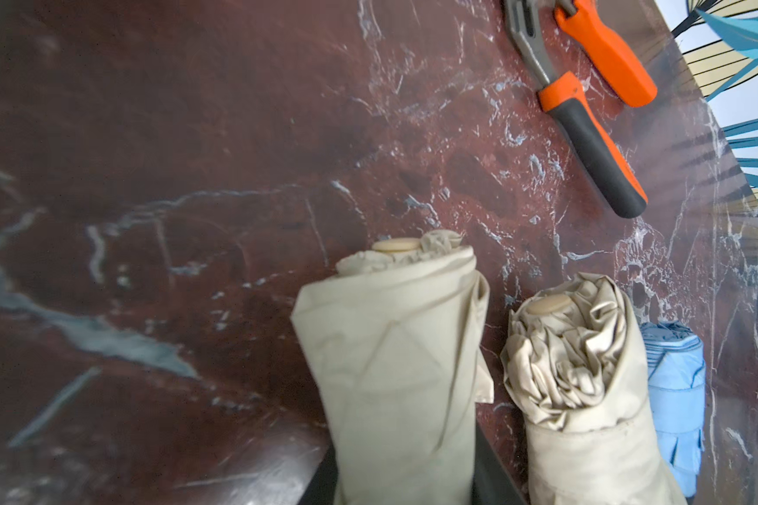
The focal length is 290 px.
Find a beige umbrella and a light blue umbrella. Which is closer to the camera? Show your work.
Beige umbrella: at (572, 353), depth ≈ 12.3 cm
Light blue umbrella: at (674, 346), depth ≈ 18.9 cm
Depths: 12.3 < 18.9
Closer: beige umbrella
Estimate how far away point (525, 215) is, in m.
0.173
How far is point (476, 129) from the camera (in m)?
0.154
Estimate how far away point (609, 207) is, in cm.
22.2
